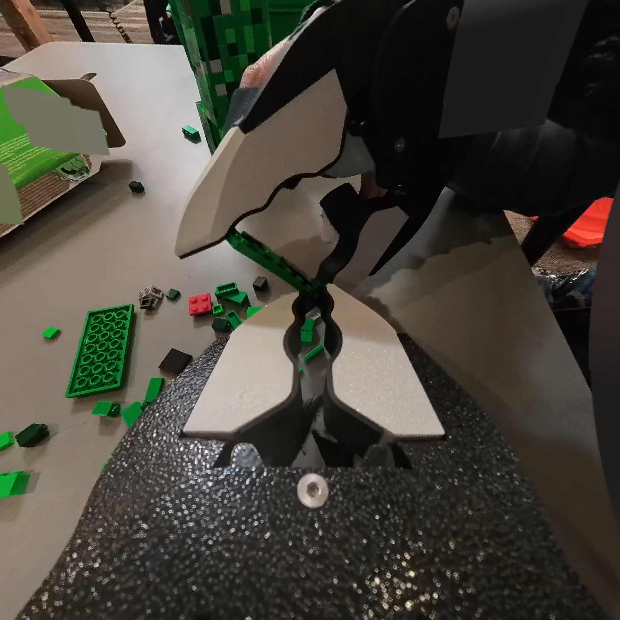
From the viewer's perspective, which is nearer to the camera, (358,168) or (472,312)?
(358,168)

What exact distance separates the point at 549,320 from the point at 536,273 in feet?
0.817

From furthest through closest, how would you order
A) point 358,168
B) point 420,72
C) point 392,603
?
point 358,168 → point 420,72 → point 392,603

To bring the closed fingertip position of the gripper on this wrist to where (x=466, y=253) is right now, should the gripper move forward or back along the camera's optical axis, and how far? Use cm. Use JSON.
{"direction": "forward", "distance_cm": 9.3}

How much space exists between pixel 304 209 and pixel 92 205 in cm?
21.7

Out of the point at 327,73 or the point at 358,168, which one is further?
the point at 358,168

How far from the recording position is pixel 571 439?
158mm

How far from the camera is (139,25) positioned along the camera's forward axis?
2730 millimetres

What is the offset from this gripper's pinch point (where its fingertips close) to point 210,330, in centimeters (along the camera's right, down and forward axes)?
(-7.5, 2.5, 5.1)

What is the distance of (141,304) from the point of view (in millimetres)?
198

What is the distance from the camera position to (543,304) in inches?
8.22

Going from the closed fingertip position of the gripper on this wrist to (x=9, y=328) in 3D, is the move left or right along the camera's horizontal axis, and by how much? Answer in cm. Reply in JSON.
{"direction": "left", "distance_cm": 22.3}

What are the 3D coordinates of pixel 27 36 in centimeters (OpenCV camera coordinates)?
(-236.6, -228.5, 217.7)

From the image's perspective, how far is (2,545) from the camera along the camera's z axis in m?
0.131

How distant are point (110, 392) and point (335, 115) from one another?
0.668ft

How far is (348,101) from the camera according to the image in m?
0.100

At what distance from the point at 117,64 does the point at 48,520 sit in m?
0.677

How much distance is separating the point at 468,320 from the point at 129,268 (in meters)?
0.282

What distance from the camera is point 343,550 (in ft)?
0.139

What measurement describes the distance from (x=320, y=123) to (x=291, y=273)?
6.1 centimetres

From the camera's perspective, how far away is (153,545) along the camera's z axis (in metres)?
0.043

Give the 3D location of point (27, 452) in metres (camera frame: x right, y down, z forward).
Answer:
(-0.165, 0.083, 0.152)

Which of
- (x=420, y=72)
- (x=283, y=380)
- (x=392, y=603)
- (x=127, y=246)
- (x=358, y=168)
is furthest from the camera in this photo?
(x=127, y=246)

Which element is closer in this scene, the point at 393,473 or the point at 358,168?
the point at 393,473

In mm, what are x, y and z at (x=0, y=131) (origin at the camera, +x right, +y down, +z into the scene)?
(-265, -152, 222)

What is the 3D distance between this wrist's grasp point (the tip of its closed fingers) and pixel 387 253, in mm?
54

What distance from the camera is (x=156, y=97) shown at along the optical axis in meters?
0.399
